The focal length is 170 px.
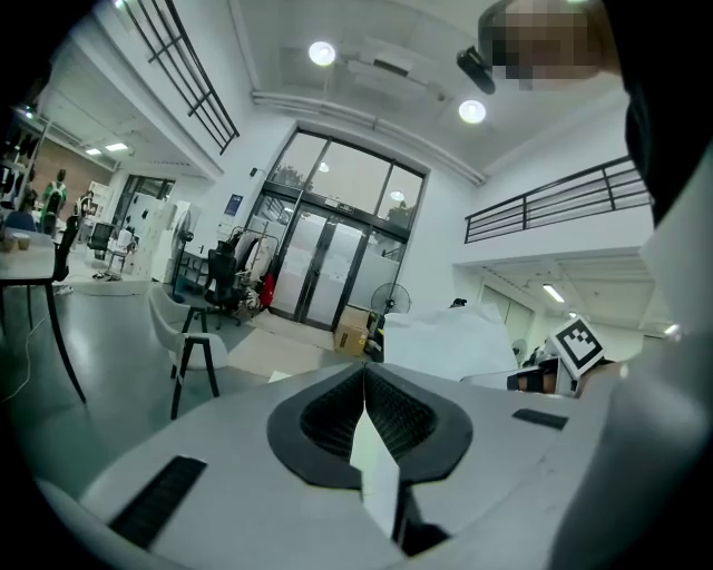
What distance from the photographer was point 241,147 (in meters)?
2.68

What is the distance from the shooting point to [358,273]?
11.731 ft

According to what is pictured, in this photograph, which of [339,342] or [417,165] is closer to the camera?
[339,342]

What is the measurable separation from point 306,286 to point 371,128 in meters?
3.93

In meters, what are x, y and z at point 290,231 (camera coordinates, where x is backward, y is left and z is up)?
(-3.290, 1.486, 1.078)

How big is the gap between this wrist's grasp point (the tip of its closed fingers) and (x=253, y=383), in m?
1.72

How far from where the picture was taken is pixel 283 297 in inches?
129.78

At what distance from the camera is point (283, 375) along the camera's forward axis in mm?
440

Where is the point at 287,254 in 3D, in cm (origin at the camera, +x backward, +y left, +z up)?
(-329.9, 151.6, 58.0)

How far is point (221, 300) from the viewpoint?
179.3 centimetres

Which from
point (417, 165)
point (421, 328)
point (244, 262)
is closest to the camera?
point (421, 328)

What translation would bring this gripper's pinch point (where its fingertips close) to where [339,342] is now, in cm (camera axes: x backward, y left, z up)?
(-257.2, 37.1, -94.6)

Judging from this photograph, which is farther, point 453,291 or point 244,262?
point 453,291

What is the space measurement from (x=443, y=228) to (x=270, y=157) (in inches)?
165.47

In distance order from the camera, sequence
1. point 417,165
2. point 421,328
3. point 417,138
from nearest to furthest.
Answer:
point 421,328 → point 417,138 → point 417,165

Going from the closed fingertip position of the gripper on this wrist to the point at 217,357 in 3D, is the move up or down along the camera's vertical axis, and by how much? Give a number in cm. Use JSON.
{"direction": "down", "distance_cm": 41.2}

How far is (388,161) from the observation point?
12.039 feet

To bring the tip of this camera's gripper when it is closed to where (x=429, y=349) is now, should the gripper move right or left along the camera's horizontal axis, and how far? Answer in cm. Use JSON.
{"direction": "right", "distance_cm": 9.5}

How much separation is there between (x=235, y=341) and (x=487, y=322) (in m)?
2.39

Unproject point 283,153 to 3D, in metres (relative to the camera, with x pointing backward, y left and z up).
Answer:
(-3.189, 1.835, 3.066)

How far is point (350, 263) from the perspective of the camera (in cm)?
353.7

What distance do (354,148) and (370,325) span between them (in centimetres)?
428.2

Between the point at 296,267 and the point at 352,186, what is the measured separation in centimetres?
220.6

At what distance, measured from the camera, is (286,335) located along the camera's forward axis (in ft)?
8.32

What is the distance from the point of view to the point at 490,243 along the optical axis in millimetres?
2708

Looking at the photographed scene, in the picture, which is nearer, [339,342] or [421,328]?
[421,328]

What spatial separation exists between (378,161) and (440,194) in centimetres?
172.8
